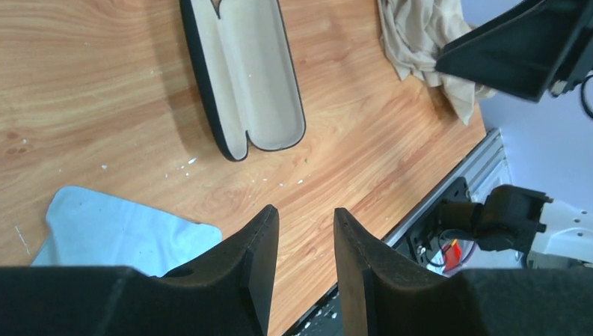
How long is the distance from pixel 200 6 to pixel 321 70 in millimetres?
164

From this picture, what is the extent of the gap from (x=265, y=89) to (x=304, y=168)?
3.94 inches

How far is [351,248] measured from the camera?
0.094m

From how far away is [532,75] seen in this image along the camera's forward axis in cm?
23.4

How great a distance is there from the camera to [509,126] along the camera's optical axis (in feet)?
2.276

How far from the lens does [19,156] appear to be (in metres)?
0.229

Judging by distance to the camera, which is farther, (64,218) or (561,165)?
(561,165)

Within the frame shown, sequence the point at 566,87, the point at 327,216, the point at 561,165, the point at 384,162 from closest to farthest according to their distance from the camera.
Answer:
the point at 566,87
the point at 327,216
the point at 384,162
the point at 561,165

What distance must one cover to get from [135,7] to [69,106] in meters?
0.101

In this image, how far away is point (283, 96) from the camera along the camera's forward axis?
329 millimetres

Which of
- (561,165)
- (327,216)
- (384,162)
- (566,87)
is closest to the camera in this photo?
(566,87)

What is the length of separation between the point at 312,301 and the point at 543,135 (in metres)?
0.612

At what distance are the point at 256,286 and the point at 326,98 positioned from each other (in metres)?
0.339

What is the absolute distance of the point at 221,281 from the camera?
0.209ft

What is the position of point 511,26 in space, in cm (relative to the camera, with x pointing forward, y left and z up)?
(22.9, -15.7, 10.3)

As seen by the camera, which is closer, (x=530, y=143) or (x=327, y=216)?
(x=327, y=216)

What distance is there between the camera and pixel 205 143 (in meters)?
0.308

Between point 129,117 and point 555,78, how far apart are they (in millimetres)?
335

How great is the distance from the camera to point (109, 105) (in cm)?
26.2

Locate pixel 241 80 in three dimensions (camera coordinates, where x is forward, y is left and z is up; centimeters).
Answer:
(33.4, 5.6, 9.0)

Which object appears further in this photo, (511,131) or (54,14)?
(511,131)

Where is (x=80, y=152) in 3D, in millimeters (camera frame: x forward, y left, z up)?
(249, 165, 12)

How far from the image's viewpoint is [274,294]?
0.347 metres
